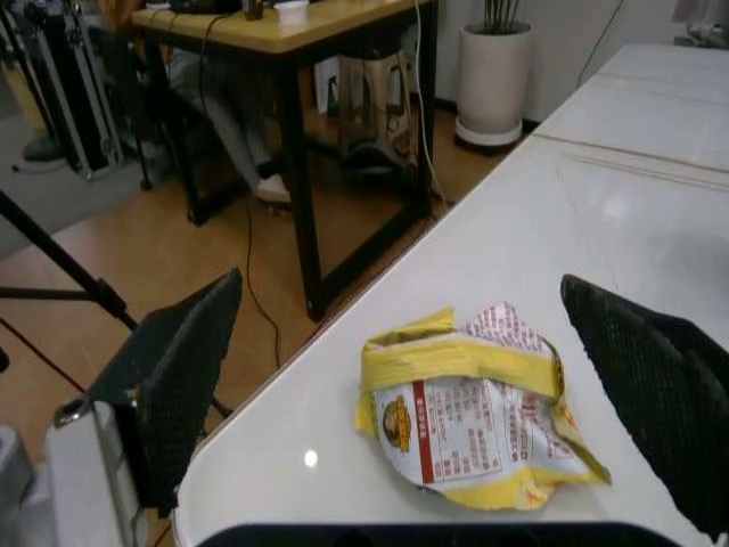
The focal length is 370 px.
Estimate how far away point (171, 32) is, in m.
1.295
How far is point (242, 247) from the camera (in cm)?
170.4
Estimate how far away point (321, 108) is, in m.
2.775
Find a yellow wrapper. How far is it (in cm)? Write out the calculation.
Position in the image: (464, 409)
Edges: (385, 451), (563, 382)
Size in the image = √((563 − 385)² + (451 − 382)²) = 191 px
Real size ≈ 8.3 cm
Distance from the camera = focal length × real size / size in the image = 370 × 8.3 / 191 = 16.1 cm
